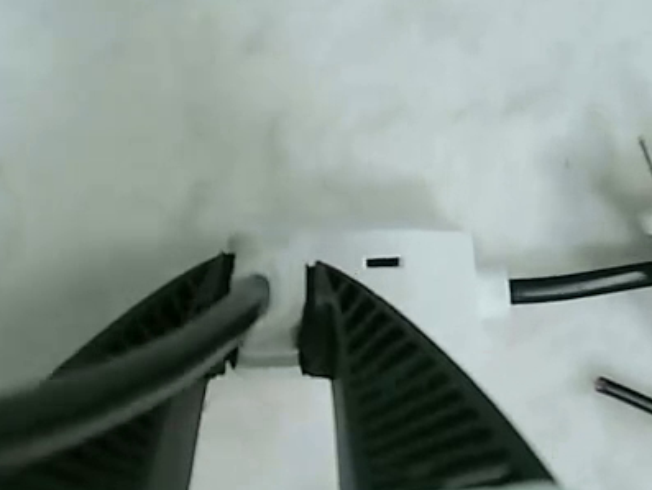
Q: Out of point (201, 250) and point (396, 438), which is closer in? Return JSON.
A: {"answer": "point (396, 438)"}
Q: How far back from the lens is point (43, 78)? Measure in centimetres. A rough figure will do. Return JSON.
A: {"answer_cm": 17}
Q: What is the distance between the camera and point (606, 418)? Measure in centimetres. A rough figure will do. Return JSON.
A: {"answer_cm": 16}
